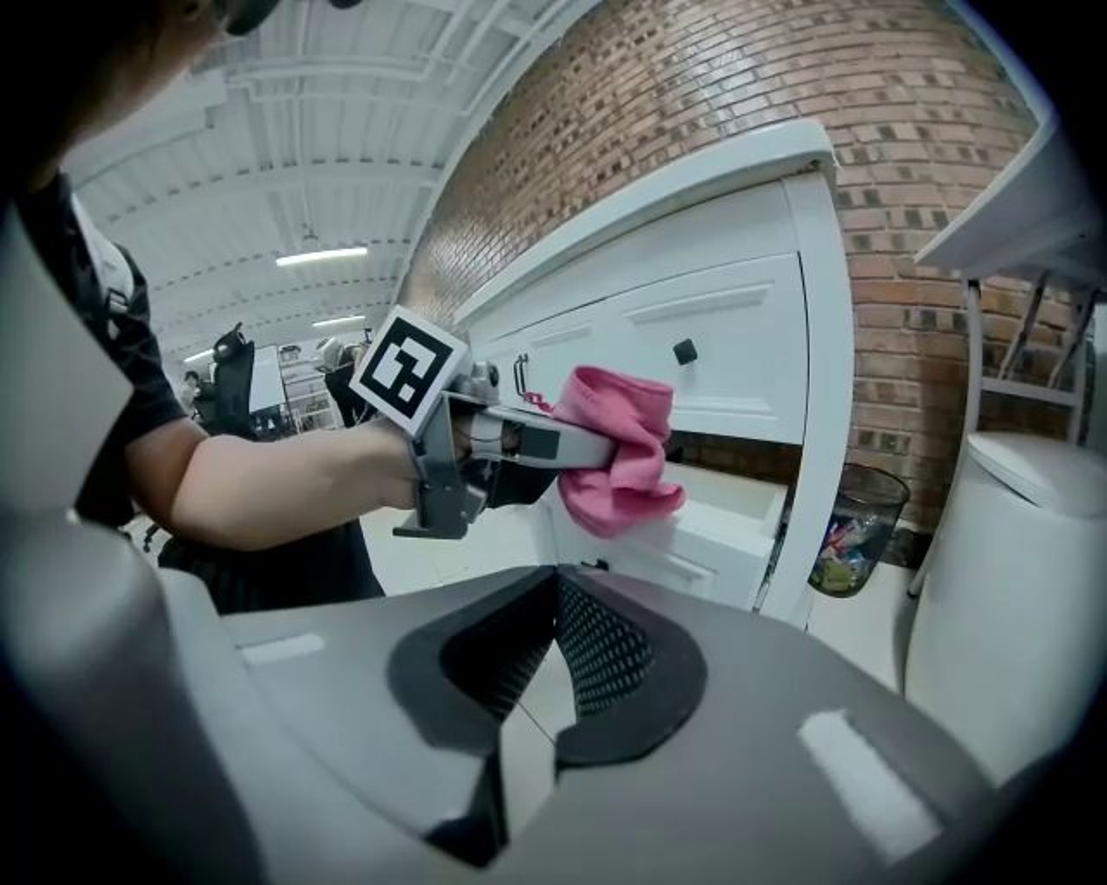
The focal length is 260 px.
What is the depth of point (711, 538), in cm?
15.7
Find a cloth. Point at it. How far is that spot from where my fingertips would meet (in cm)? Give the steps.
Where the fingertips would meet: pixel (539, 564), depth: about 10.7 cm
Cloth: pixel (628, 410), depth: about 17.1 cm
Forward = object depth - fingertip depth = 17.1 - 10.7 = 6.4 cm
Right of the fingertips: about 5.6 cm
Down from the fingertips: about -7.4 cm
Straight-line distance = sqrt(forward^2 + right^2 + down^2) = sqrt(6.4^2 + 5.6^2 + (-7.4)^2) = 11.3 cm
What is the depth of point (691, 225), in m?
0.267
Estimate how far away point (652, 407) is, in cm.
16.9
